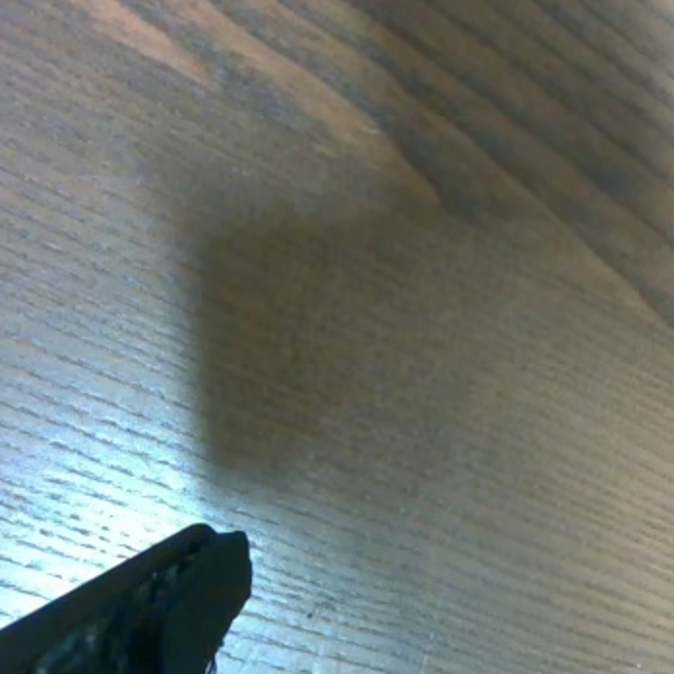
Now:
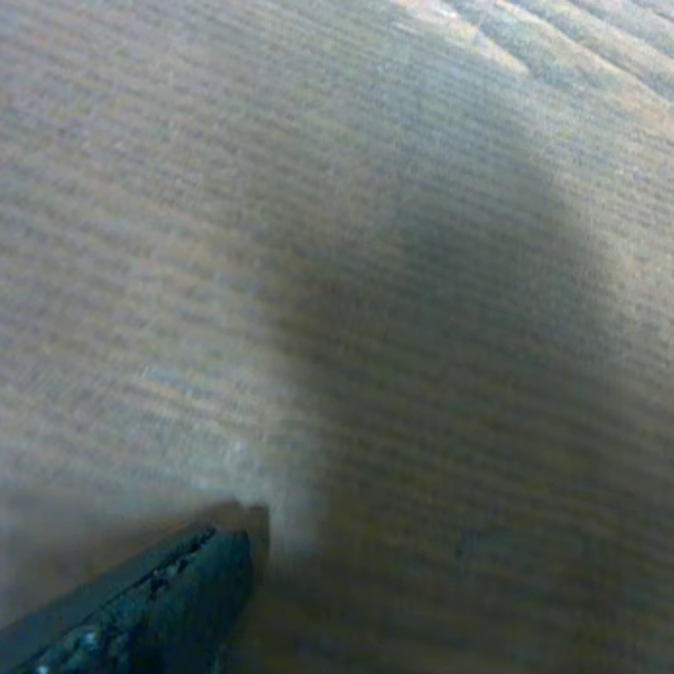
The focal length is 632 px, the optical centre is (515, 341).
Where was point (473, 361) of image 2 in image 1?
[343, 481]
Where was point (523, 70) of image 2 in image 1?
[435, 200]
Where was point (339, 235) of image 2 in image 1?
[246, 375]
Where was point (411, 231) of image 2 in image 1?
[307, 371]
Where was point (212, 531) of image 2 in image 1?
on the gripper
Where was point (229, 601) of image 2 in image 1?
on the gripper
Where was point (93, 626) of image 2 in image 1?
on the gripper
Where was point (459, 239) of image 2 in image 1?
[347, 378]
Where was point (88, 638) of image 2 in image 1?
on the gripper
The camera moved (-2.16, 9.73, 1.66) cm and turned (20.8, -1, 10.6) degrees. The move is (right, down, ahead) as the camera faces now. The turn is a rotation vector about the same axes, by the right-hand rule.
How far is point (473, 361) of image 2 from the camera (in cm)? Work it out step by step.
Match in image 1: (343, 481)
Lens distortion: small
Without the rotation = (343, 481) rotated by (-20.8, 1, -10.6) degrees = (383, 790)
Shift in y = 790 - 361 = 429 px
Pixels from centre = 790 - 341 = 449 px
Depth = (focal length * move down - pixels from centre * move ahead) / shift = (632 * 9.73 - 449 * 1.66) / 429 = (6149.36 - 745.34) / 429 = 5404.02 / 429 = 12.6 cm
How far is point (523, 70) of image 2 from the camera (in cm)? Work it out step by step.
Match in image 1: (435, 200)
Lens distortion: small
Without the rotation = (435, 200) rotated by (-20.8, 1, -10.6) degrees = (444, 447)
Shift in y = 447 - 70 = 377 px
Pixels from centre = 447 - 341 = 106 px
Depth = (focal length * move down - pixels from centre * move ahead) / shift = (632 * 9.73 - 106 * 1.66) / 377 = (6149.36 - 175.96) / 377 = 5973.4 / 377 = 15.8 cm
